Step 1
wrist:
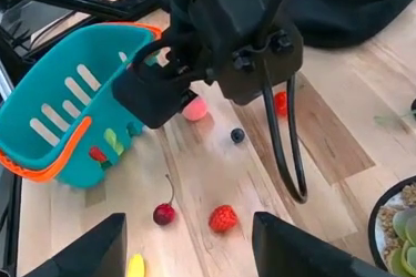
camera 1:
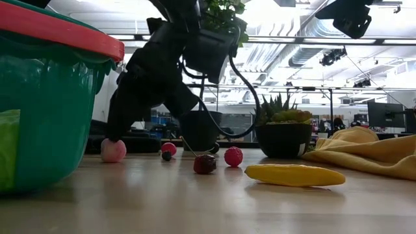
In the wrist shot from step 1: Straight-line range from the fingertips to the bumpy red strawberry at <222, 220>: 9 inches.
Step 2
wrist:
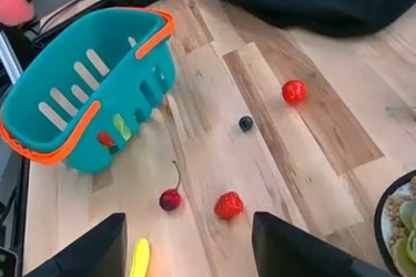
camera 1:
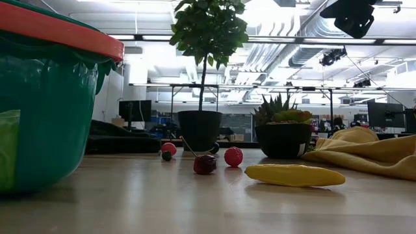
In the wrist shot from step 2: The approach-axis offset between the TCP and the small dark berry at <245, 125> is 12 inches.
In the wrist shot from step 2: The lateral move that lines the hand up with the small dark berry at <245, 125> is 3 inches to the right.
